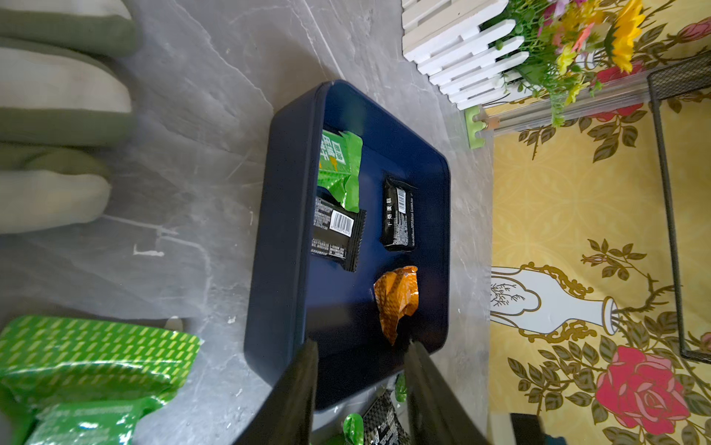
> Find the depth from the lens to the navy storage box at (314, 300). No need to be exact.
approx. 21cm
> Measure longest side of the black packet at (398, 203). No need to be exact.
approx. 7cm
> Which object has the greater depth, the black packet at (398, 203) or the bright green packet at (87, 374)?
the black packet
